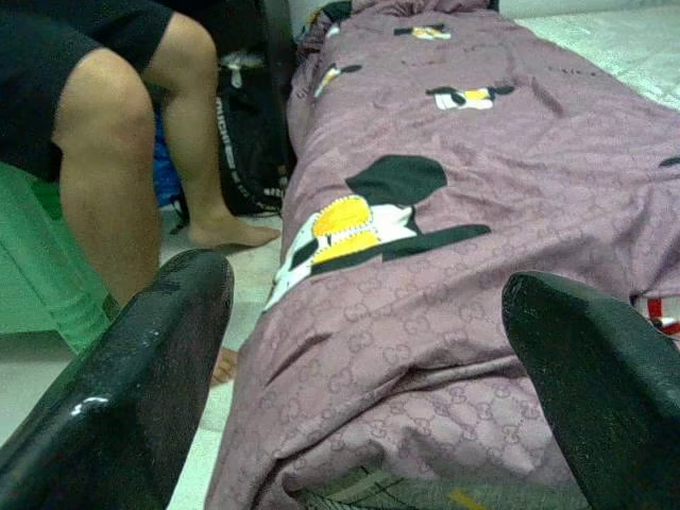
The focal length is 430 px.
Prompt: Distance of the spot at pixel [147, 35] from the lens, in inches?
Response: Around 30.6 inches.

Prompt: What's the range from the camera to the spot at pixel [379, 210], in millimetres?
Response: Around 441 millimetres.

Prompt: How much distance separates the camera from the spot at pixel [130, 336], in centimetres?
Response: Around 6.3 centimetres.

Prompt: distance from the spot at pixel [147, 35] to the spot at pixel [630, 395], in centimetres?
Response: Around 91.4 centimetres.

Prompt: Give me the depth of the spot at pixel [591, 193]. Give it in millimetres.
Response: Around 409 millimetres.

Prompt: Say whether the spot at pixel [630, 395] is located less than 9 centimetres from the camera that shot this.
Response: Yes.

